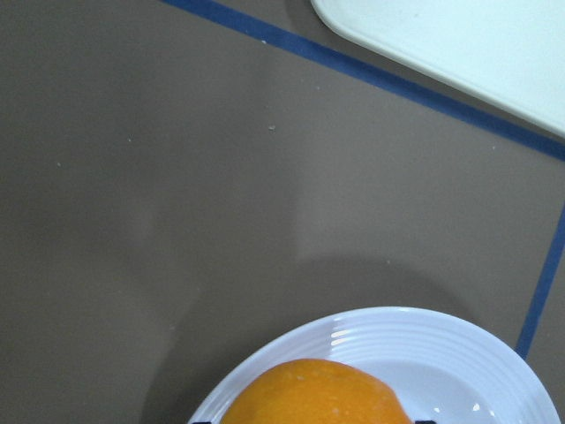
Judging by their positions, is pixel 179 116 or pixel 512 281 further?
pixel 512 281

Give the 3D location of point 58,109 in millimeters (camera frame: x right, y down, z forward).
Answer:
(-112, -52, 205)

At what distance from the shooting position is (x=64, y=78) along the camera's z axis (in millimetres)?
204

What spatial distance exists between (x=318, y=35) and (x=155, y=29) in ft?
0.279

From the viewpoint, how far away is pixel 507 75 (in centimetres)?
23.8

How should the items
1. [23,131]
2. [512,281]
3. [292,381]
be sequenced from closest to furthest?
[292,381]
[23,131]
[512,281]

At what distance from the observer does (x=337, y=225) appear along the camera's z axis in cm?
23.1

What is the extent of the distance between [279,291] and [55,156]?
0.444ft

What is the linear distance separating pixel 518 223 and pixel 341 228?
0.368 ft

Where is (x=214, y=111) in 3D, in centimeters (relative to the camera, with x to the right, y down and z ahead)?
(-3.6, -5.4, 21.7)

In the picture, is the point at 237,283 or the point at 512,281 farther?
the point at 512,281

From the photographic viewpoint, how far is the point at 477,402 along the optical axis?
0.730 feet

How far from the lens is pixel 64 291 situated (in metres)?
0.211

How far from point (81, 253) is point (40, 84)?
0.284 ft

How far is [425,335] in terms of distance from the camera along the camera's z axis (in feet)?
0.679

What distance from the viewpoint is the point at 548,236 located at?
253 mm

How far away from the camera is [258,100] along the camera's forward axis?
8.65 inches

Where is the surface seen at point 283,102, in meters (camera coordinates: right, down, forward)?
(0.001, -0.060, 0.222)

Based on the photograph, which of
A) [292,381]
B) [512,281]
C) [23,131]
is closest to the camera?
[292,381]

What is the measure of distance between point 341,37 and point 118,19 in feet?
0.381

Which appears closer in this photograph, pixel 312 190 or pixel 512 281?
pixel 312 190

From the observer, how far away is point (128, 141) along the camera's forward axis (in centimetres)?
21.1

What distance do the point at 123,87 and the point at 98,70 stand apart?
1.4 centimetres
